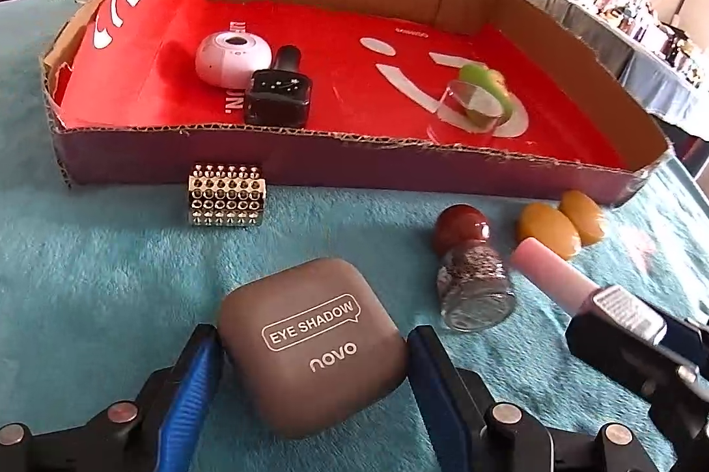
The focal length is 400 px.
1. hey which is further back, the grey-brown eye shadow case or the white round gadget
The white round gadget.
2. How wide is the studded silver cylinder from the gripper's point of view, in mm?
Approx. 31 millimeters.
3. Of the red-brown ball cap and the black bottle, which is a longer way from the camera?
The black bottle.
4. Find the depth of the shallow cardboard box. Answer in mm.
Approx. 165 millimeters.
